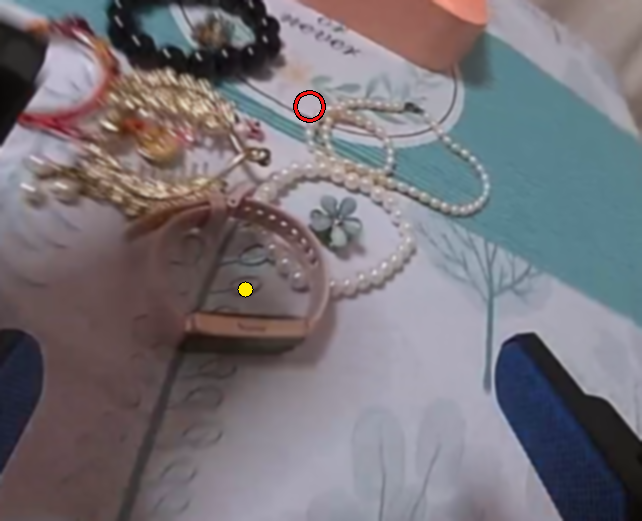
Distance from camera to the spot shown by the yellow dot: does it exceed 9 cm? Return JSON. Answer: {"value": true}
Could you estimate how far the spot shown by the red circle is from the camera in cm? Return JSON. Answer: {"value_cm": 27.8}
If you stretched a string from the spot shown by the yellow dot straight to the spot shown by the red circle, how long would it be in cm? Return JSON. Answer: {"value_cm": 11.6}
